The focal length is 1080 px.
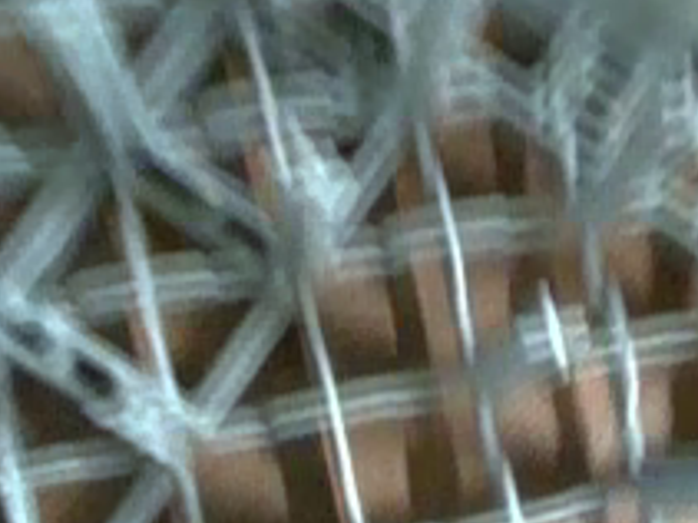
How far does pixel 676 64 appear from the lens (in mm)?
271

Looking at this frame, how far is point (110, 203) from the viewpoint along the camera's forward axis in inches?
11.03

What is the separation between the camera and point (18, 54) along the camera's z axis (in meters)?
0.28

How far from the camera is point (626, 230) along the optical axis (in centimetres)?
28.6

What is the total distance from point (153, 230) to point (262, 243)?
0.088 ft

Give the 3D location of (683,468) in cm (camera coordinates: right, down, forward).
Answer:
(8.9, 5.5, 27.4)

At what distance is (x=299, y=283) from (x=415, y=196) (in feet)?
0.12

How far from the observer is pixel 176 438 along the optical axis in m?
0.27

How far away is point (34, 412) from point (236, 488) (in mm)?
51

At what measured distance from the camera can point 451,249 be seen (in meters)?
0.28

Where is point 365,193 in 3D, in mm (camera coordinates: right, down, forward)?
(5, -17, 282)

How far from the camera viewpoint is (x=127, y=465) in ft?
0.88

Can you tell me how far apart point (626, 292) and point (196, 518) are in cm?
12.6

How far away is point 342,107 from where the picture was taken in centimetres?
28.4

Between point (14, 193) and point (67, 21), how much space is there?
4.5cm

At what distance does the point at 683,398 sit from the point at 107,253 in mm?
154

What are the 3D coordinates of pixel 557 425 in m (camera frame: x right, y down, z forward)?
(0.056, 0.043, 0.278)

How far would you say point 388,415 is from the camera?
27.4 centimetres
